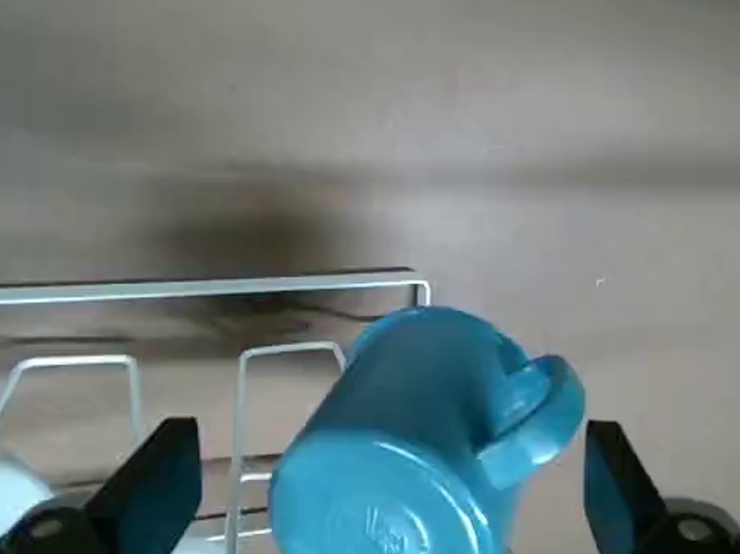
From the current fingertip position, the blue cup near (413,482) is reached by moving 0.4 centimetres right, 1.5 centimetres down and 0.4 centimetres forward.
